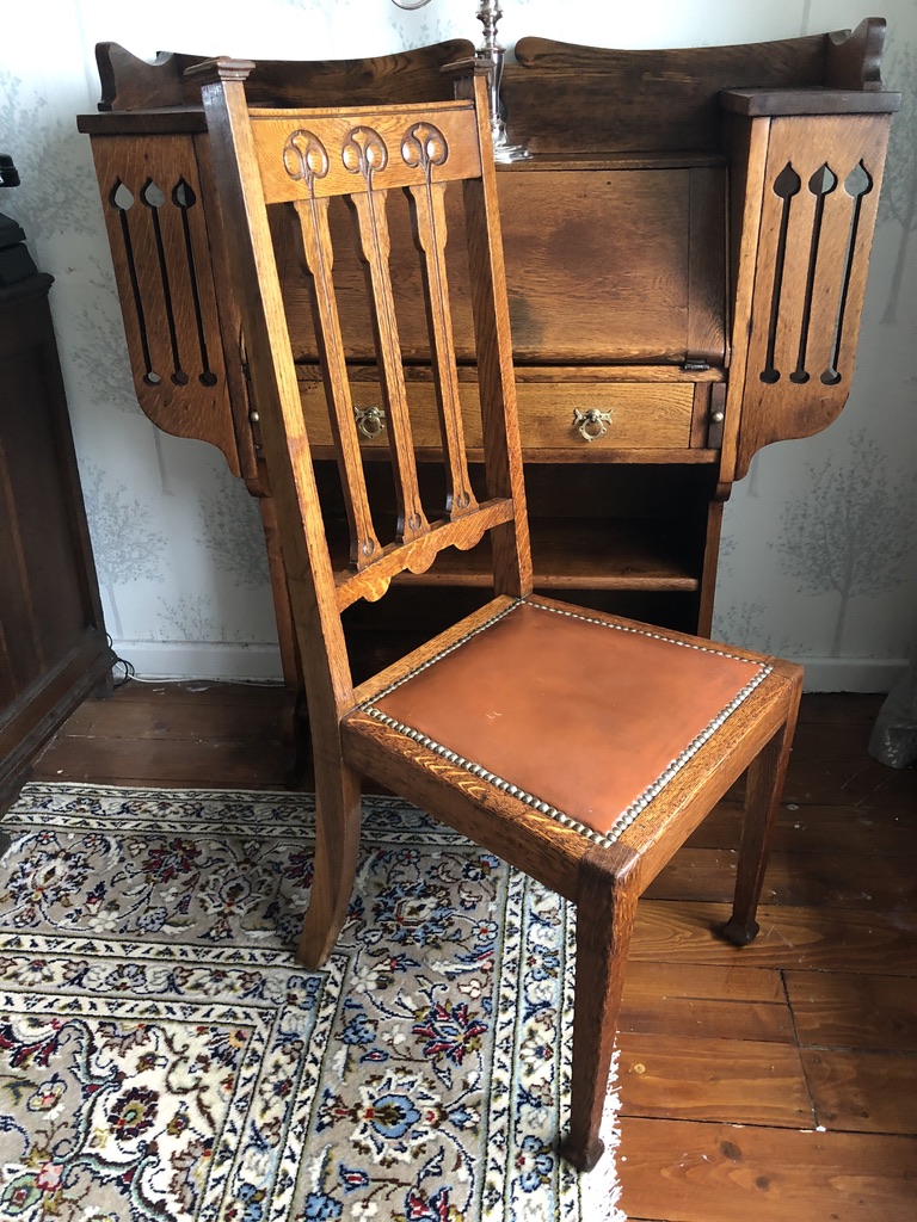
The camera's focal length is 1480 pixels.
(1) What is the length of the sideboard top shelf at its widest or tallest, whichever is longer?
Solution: 103 centimeters
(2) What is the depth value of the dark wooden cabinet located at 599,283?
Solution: 184 centimeters
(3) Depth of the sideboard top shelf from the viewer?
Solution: 195 centimeters
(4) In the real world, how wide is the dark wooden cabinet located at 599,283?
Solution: 93 centimeters
